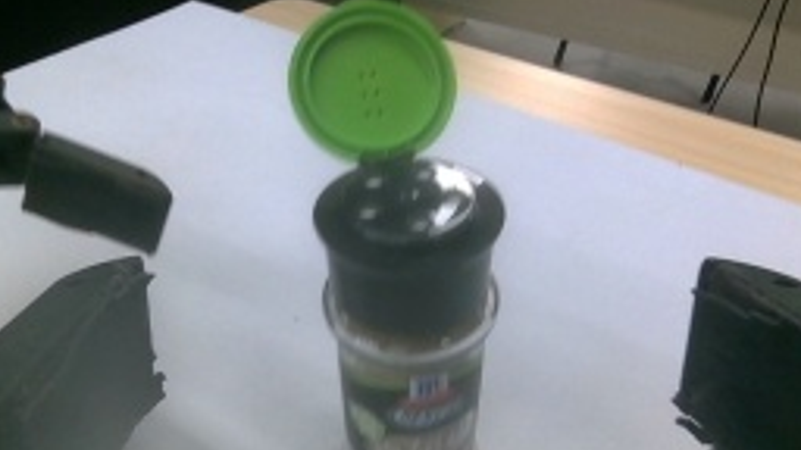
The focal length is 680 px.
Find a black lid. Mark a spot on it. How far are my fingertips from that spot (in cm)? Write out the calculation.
Where the fingertips would meet: pixel (409, 288), depth ~ 11.2 cm
Black lid: pixel (408, 214), depth ~ 14.2 cm
Ahead = object depth - fingertip depth = 14.2 - 11.2 = 3.0 cm
Right of the fingertips ~ 0.2 cm
Down from the fingertips ~ -1.4 cm
Total distance = sqrt(ahead**2 + right**2 + down**2) = sqrt(3.0**2 + 0.2**2 + (-1.4)**2) = 3.3 cm
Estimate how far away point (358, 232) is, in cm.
14.0
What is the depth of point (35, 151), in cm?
18.3
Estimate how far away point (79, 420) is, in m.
0.075
